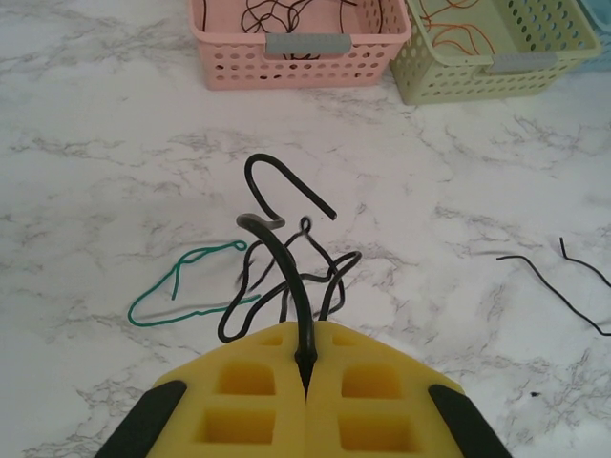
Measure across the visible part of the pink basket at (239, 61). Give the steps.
Physical size ≈ 19.6 cm
Edges: (198, 44), (402, 44)
Apparent size = 402 − 198 = 204 px
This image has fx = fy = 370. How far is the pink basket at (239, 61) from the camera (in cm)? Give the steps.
Depth = focal length × physical size ÷ apparent size = 370 × 19.6 ÷ 204 = 35.5 cm
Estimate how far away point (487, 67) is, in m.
0.369
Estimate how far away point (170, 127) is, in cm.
37.4
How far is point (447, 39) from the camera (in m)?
0.475
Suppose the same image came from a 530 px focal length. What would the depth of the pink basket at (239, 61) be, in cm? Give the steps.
Depth = focal length × physical size ÷ apparent size = 530 × 19.6 ÷ 204 = 50.9 cm
